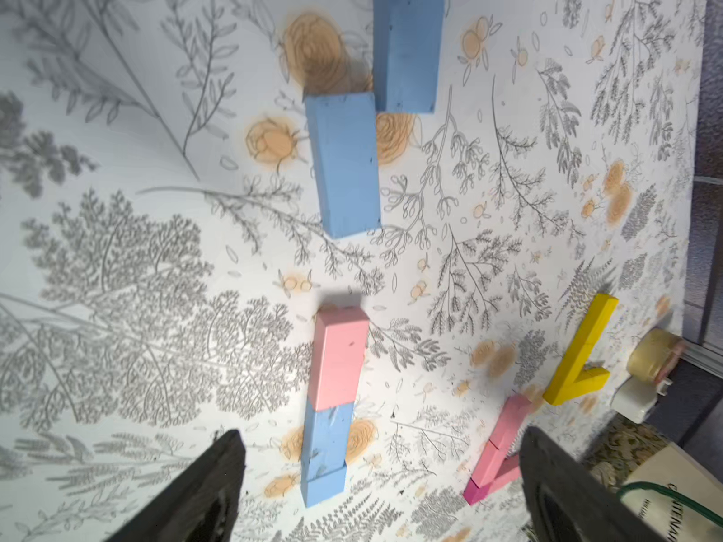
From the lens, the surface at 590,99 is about 0.219 m away.
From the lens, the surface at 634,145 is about 0.270 m away.
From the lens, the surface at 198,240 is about 0.140 m away.
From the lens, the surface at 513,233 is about 0.239 m away.
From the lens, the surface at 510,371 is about 0.327 m away.
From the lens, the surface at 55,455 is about 0.149 m away.
